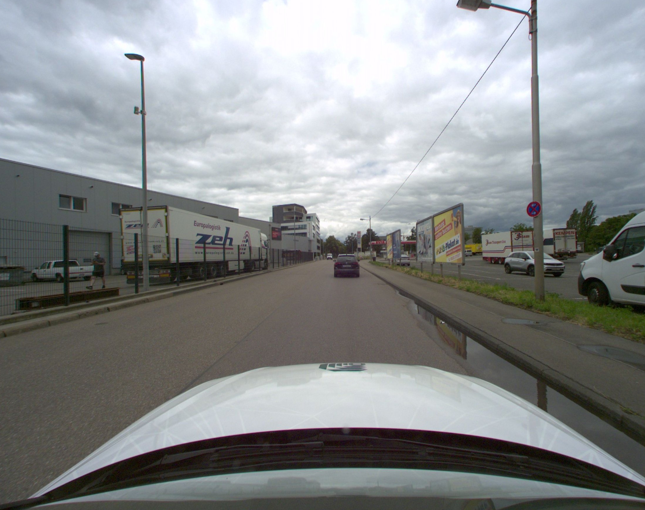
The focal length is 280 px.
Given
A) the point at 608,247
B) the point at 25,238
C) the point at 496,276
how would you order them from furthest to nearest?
the point at 25,238
the point at 496,276
the point at 608,247

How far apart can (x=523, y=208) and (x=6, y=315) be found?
13229 mm

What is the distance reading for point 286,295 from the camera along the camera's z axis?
36.1 feet

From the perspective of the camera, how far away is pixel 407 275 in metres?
17.9

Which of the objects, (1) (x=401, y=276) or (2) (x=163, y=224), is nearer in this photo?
(2) (x=163, y=224)

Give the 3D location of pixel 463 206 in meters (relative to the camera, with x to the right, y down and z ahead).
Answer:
(6.26, -2.13, 12.22)

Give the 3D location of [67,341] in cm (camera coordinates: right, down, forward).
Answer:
(-461, 155, 544)

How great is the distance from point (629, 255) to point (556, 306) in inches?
86.9

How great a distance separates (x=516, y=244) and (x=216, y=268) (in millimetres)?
32318

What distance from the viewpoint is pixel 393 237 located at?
95.2ft

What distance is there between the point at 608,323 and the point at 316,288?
1010cm

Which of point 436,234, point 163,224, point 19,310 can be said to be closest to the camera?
point 19,310

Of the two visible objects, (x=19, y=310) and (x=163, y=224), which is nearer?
(x=19, y=310)

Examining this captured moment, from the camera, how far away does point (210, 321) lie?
6858 millimetres

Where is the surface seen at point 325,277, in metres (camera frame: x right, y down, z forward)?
(0.26, 1.52, 19.52)

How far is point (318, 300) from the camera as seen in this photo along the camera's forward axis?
378 inches

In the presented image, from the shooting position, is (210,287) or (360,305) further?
(210,287)

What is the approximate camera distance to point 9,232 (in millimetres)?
24717

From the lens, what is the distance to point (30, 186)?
25.9 metres

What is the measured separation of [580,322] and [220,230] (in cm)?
1945

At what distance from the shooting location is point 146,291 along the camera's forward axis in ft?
37.6

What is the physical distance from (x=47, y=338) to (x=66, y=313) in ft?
6.81

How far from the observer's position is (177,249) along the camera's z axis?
12.8m
